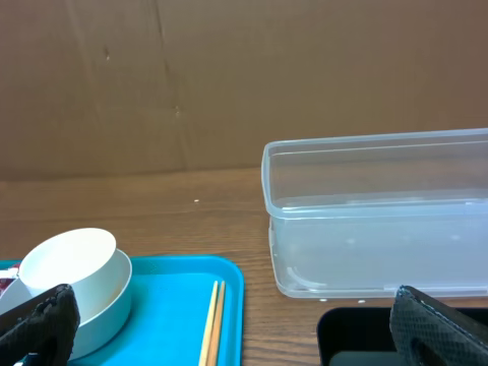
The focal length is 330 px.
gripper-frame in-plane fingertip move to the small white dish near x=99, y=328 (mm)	116 left, then 162 down
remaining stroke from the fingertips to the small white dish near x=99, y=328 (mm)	132
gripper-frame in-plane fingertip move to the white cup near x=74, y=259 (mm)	139 left, then 110 down
